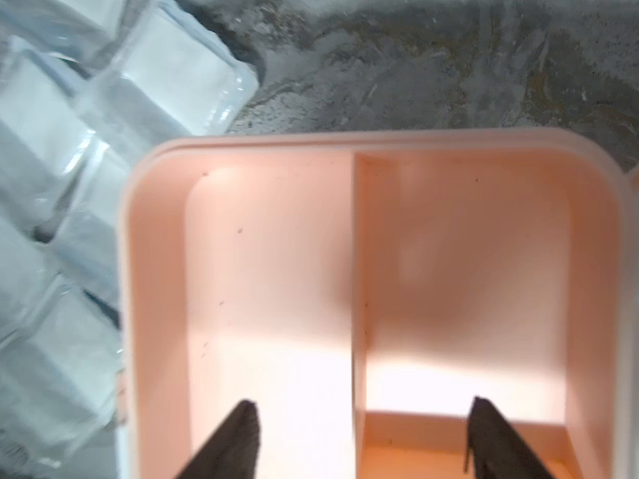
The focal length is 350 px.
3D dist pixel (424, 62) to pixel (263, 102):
0.111 m.
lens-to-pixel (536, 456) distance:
0.068 m.
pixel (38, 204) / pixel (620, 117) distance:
0.404 m.
